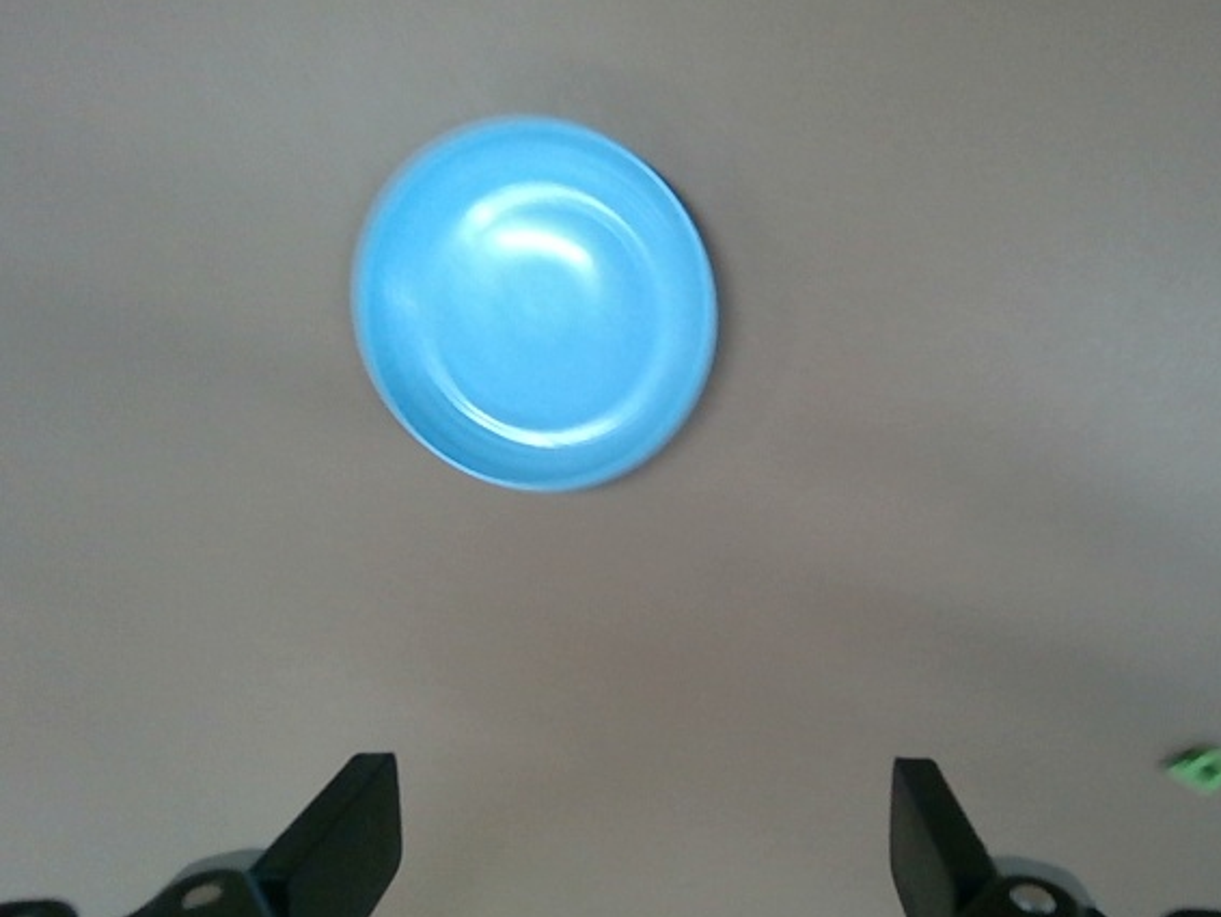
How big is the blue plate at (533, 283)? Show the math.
Actual size: about 20.1 cm
Opposite edges: (534, 119), (534, 488)
Apparent size = 488 - 119 = 369 px
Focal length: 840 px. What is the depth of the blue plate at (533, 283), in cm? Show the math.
Distance = focal length * actual size / apparent size = 840 * 20.1 / 369 = 45.8 cm
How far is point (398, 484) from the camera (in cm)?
51.4
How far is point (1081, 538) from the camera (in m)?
0.493
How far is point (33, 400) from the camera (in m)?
0.518
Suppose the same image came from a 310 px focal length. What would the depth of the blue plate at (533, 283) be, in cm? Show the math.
Distance = focal length * actual size / apparent size = 310 * 20.1 / 369 = 16.9 cm
